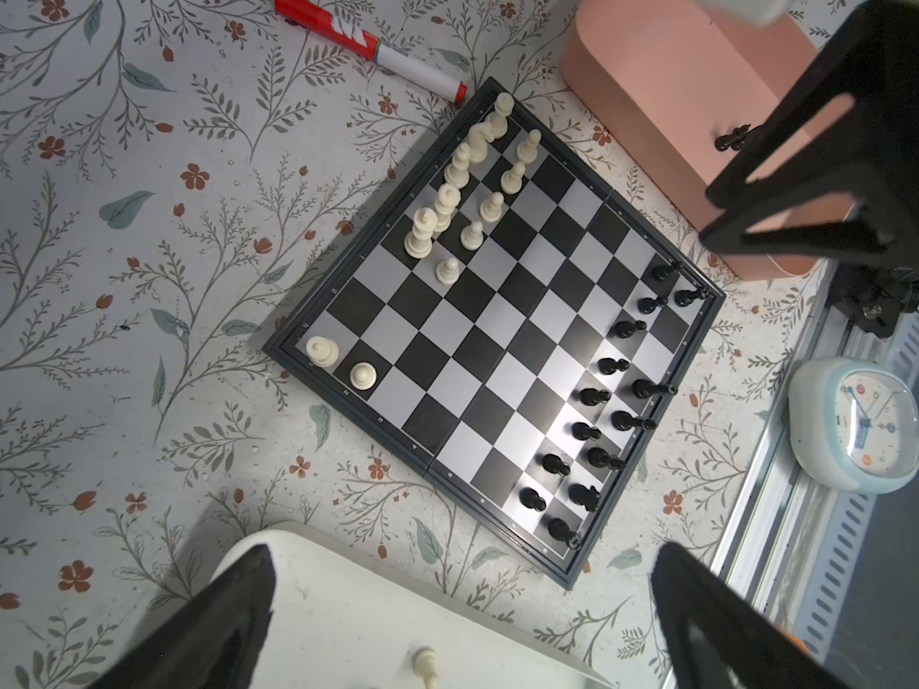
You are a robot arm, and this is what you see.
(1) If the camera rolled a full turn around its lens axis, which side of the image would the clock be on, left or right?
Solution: right
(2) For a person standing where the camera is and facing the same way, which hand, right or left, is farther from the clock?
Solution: left
